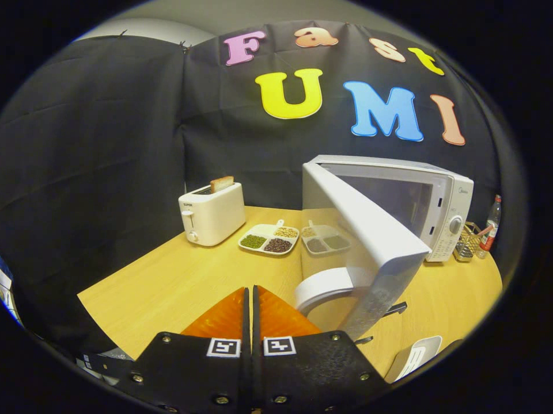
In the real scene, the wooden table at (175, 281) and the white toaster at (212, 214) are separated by 219 mm, point to point.
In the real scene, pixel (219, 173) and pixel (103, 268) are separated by 770 mm, point to point.
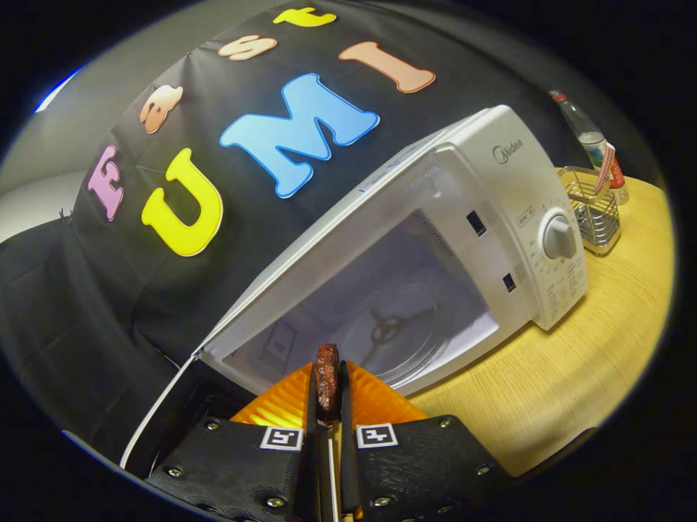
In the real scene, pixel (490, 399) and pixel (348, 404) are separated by 190 mm, point to point.
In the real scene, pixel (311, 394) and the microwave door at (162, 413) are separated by 142 mm, point to point.
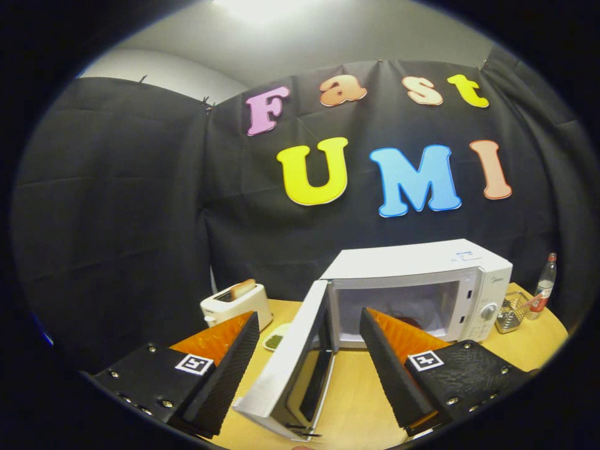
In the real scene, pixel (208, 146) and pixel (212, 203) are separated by 373 mm, point to point.
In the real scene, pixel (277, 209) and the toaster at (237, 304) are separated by 508 mm, point to point.
